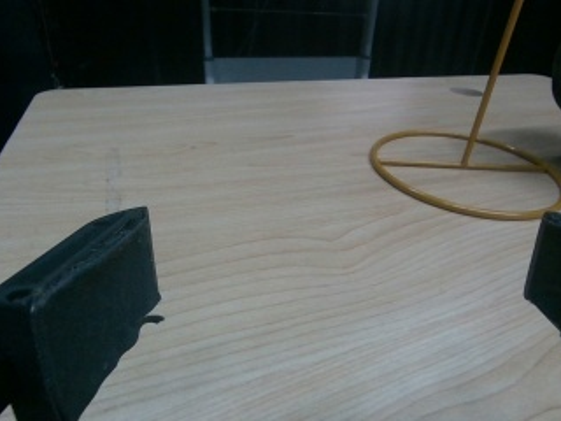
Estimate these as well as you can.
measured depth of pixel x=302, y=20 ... 1.827 m
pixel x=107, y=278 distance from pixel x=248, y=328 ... 0.109 m
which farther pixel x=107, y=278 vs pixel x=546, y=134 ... pixel x=546, y=134
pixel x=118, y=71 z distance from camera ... 1.681 m
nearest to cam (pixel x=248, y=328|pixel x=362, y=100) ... pixel x=248, y=328
